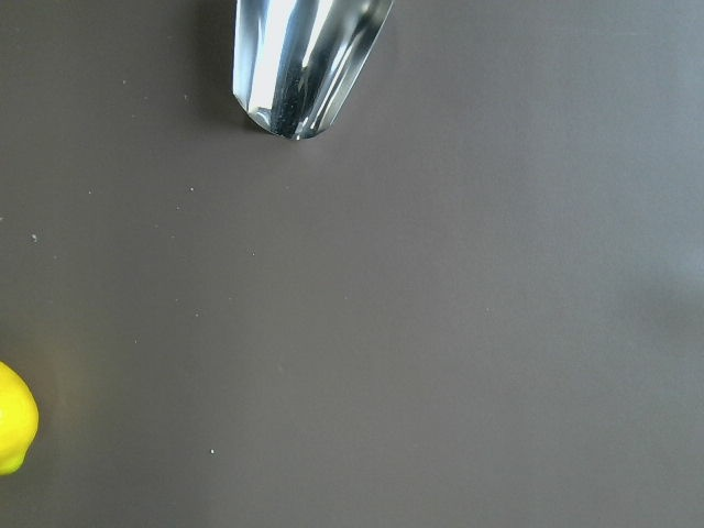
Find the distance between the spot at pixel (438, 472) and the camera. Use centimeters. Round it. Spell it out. thirty-five centimetres
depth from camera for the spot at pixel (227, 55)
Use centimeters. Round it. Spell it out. thirty-five centimetres
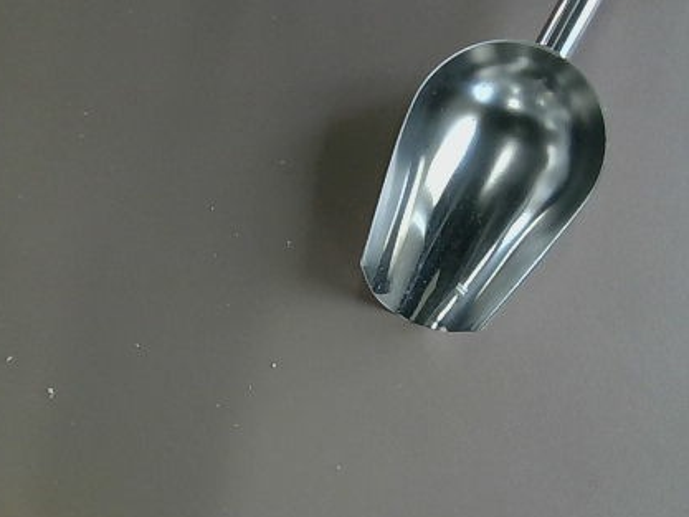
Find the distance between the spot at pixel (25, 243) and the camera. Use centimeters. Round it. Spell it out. forty centimetres
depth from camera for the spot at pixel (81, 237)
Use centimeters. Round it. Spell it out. forty centimetres
